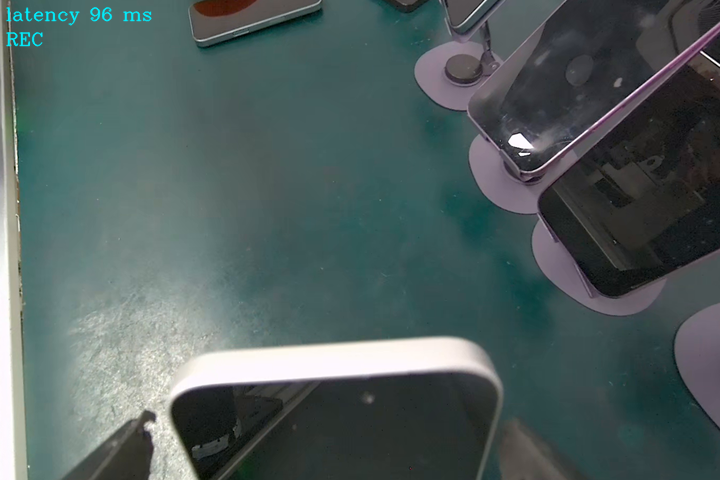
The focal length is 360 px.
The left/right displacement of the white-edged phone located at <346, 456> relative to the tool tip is 0.006 m right.
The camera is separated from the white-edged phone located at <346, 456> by 0.084 m.
